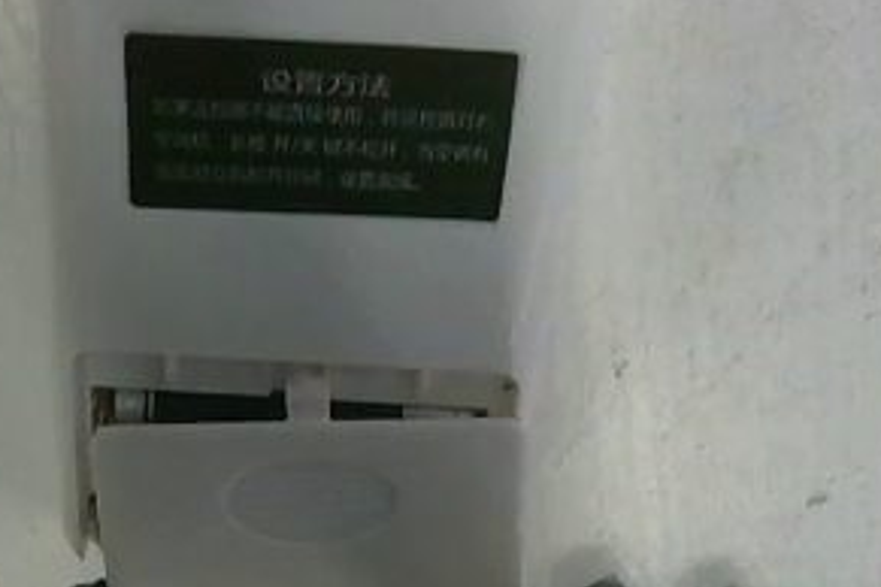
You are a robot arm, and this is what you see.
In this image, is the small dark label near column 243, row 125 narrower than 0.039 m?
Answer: yep
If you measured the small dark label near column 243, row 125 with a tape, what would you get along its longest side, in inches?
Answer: 1.4 in
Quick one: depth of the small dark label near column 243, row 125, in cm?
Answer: 11.3 cm
